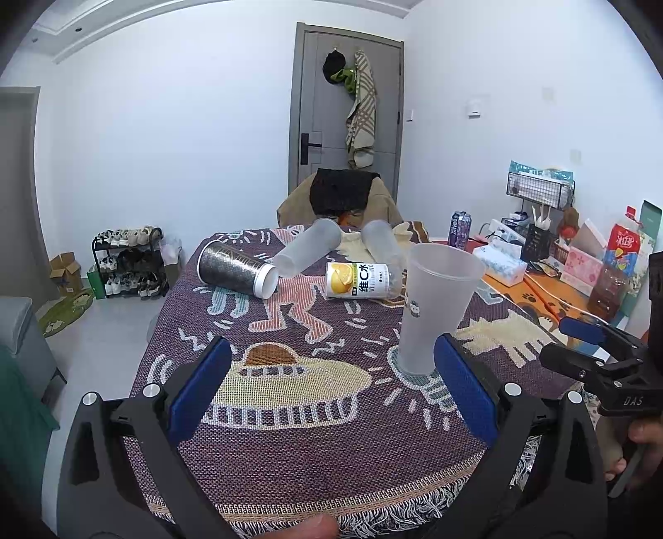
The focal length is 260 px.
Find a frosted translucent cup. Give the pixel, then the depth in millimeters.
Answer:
[435,309], 232 millimeters

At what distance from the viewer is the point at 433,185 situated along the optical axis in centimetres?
155.2

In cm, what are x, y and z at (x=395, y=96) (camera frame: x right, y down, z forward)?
(50.8, -135.9, 168.1)

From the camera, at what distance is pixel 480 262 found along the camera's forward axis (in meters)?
0.239

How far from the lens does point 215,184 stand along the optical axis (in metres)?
1.661

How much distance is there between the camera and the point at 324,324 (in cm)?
37.8

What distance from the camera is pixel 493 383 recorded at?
0.069 metres

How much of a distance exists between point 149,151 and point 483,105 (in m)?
2.185

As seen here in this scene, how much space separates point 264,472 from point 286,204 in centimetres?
118.0

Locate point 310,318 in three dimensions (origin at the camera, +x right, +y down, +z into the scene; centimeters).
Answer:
(-3.2, 8.2, 39.1)

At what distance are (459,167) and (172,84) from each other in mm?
2037

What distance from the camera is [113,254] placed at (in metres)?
1.476

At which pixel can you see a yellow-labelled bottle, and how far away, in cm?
(361,280), 41.6 cm

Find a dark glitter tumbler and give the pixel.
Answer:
(236,270)

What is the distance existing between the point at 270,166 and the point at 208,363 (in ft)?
6.049

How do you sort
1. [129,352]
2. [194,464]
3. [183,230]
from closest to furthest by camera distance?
[194,464] → [129,352] → [183,230]

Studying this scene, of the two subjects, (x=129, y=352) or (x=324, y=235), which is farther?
(x=129, y=352)

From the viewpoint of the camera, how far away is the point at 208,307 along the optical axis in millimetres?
388

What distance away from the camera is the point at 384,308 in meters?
0.422

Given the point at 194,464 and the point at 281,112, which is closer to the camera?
the point at 194,464
